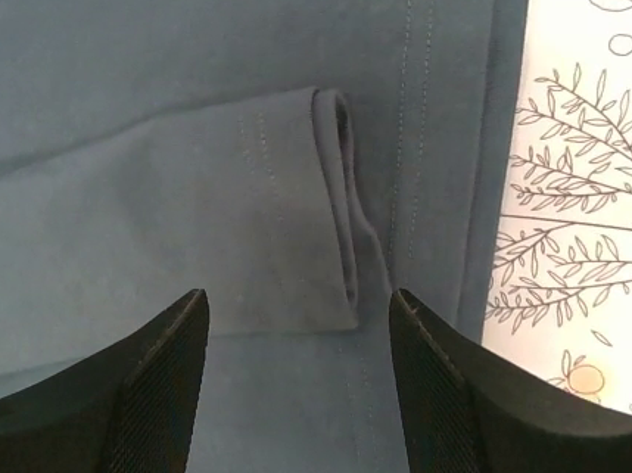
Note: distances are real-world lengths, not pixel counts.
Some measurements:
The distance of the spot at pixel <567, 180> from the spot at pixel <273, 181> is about 8.5 centimeters.
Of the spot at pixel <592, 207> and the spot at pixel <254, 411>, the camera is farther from the spot at pixel <254, 411>.
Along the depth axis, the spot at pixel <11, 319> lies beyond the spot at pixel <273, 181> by 3.6 centimeters.
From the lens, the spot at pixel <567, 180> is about 16.3 centimeters away.
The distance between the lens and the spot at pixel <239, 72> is 17.3 centimeters.
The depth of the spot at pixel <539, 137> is 16.2 centimeters.
